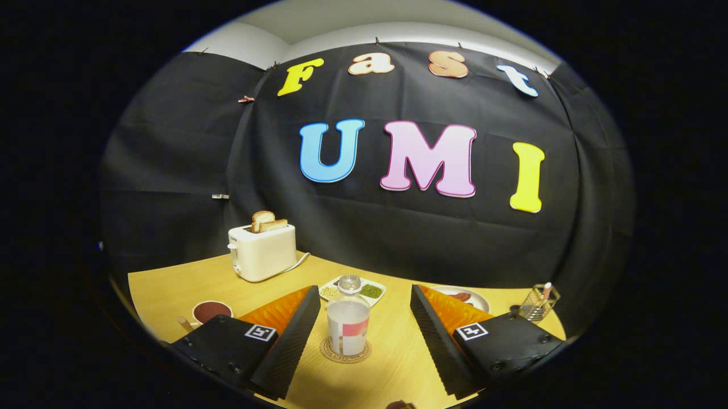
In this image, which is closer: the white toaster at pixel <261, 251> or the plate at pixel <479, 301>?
The plate is nearer the lens.
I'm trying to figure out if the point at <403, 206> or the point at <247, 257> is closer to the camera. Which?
the point at <247, 257>
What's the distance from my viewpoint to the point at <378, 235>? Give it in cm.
That's 67.2 centimetres.
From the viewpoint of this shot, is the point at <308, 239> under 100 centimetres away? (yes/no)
Yes.
